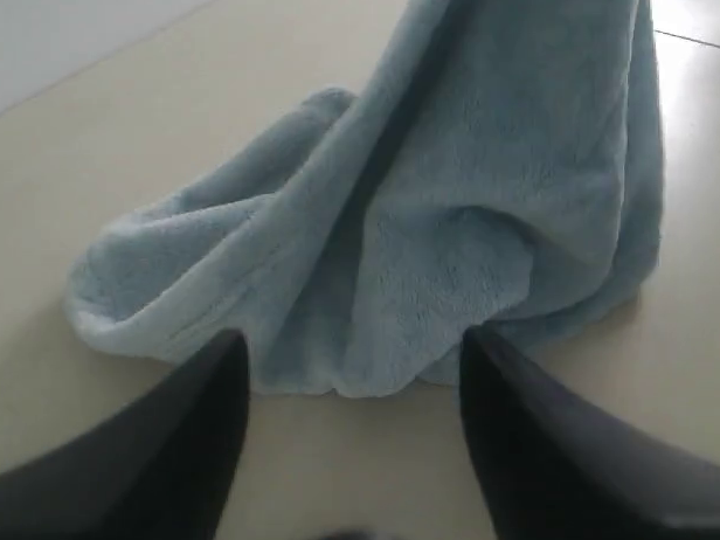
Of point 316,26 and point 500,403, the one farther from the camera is point 316,26.
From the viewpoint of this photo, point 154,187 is 15.6 inches away.
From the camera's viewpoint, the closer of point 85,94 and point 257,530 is point 257,530.
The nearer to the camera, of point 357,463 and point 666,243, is point 357,463.
